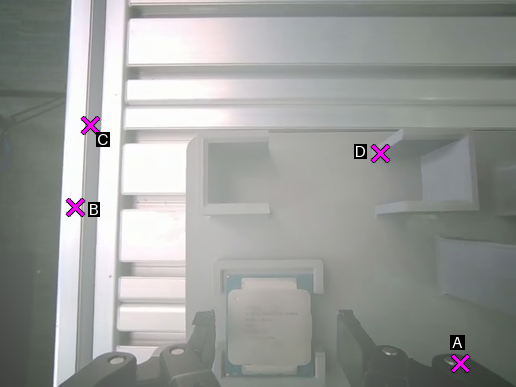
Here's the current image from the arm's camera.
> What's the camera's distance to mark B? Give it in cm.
around 19.1 centimetres
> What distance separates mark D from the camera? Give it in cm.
around 17.4 centimetres
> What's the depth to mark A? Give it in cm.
around 9.7 centimetres
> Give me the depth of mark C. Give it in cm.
around 19.6 centimetres
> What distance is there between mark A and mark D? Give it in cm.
around 10.8 centimetres
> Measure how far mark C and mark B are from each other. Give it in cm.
around 5.1 centimetres
